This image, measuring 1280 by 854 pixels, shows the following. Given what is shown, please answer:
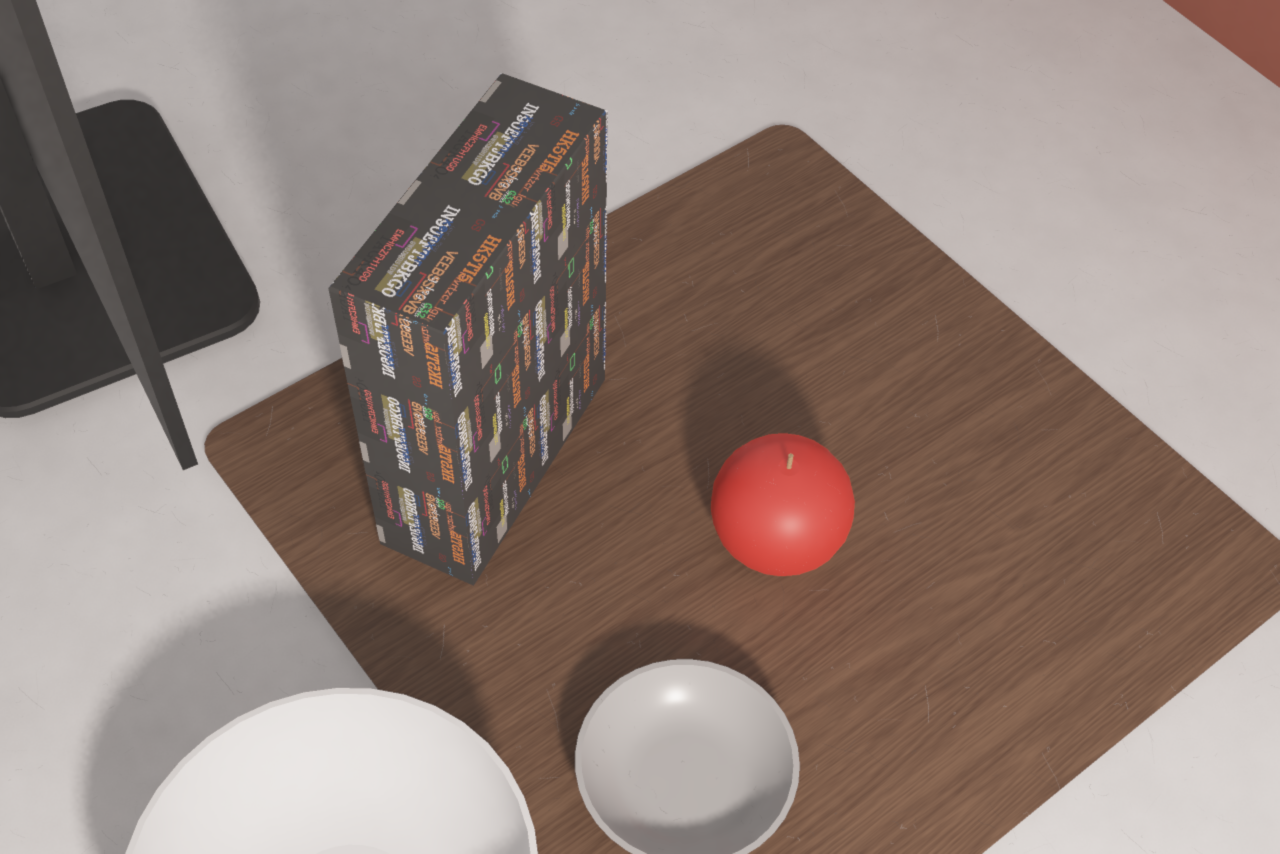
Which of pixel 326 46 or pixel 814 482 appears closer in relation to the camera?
pixel 814 482

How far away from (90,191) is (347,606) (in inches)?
11.27

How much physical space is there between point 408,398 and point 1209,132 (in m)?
0.620

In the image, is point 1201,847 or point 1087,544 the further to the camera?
point 1087,544

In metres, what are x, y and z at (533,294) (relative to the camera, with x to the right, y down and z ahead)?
(-0.051, -0.063, 0.760)

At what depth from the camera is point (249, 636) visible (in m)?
0.827

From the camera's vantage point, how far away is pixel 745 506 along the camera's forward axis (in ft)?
2.654

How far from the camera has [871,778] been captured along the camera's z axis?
786 mm

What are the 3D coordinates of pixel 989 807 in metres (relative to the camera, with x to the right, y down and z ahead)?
(0.170, 0.186, 0.779)

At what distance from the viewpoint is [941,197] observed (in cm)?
102.5

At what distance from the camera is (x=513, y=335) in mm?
756

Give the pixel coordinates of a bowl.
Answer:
(687,760)

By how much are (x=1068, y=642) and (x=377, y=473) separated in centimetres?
36.8

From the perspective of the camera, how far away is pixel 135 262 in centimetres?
96.3

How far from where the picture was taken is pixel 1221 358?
0.952 metres

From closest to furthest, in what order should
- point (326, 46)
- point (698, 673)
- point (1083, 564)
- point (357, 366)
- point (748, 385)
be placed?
point (357, 366) < point (698, 673) < point (1083, 564) < point (748, 385) < point (326, 46)

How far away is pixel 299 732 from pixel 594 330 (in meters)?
0.267

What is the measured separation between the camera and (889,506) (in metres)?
0.881
